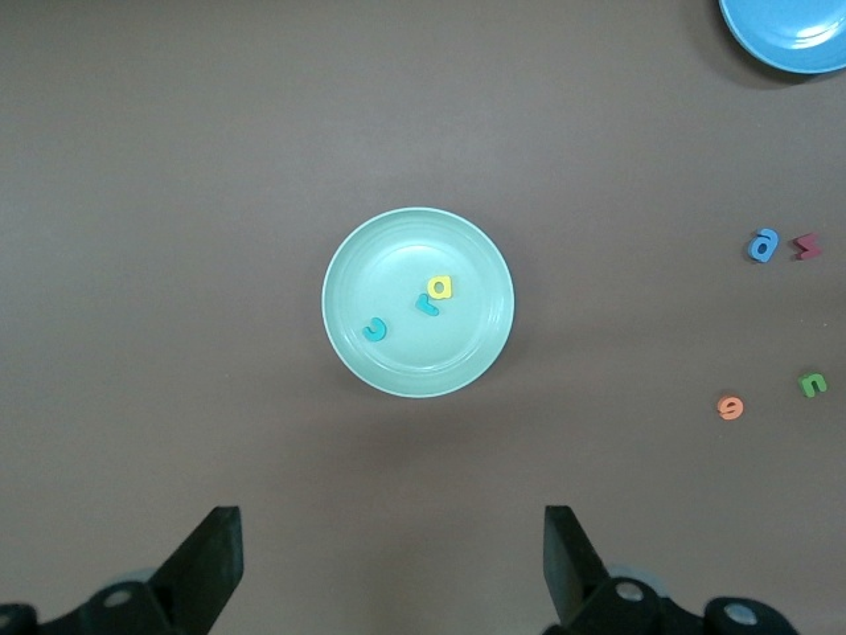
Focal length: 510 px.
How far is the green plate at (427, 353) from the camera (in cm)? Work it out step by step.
Real span: about 19.6 cm
Opposite edges: (323, 302), (513, 302)
Span in the image = 513 - 323 = 190 px
Distance from the camera = focal length * real span / span in the image = 510 * 19.6 / 190 = 52.6 cm
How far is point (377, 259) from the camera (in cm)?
53.6
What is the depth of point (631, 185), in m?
0.535
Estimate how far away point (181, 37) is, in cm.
50.8
